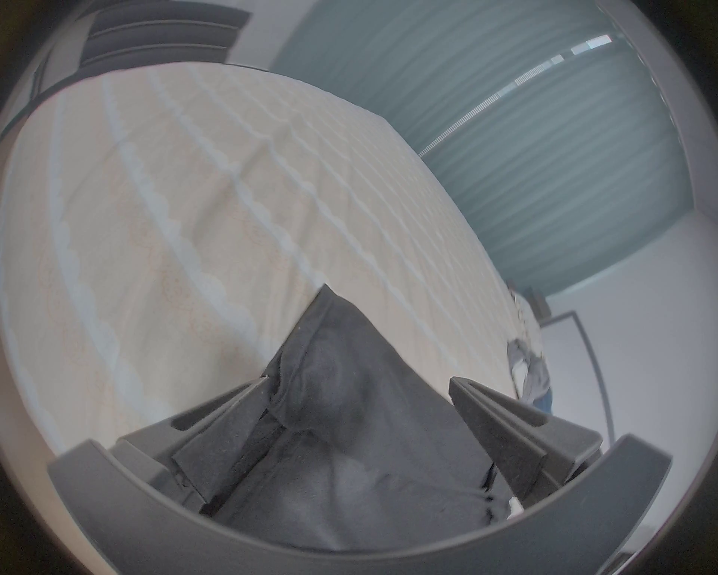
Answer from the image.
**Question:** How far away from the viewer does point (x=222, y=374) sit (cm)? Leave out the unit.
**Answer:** 9.4

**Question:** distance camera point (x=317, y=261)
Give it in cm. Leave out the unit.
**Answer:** 18.1

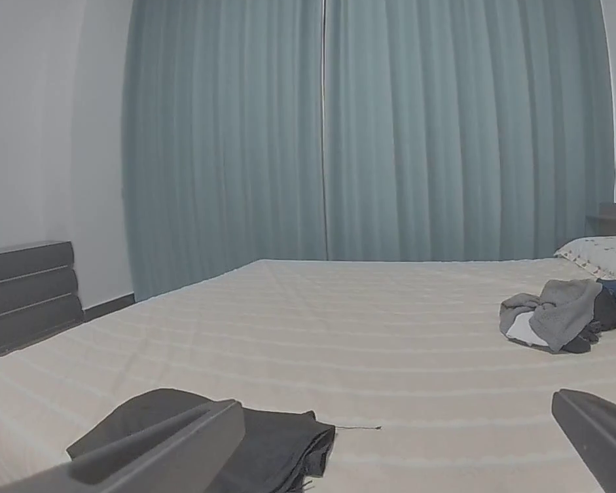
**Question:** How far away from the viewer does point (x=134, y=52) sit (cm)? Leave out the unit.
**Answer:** 237.6

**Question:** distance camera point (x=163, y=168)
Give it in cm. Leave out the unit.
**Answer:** 238.6

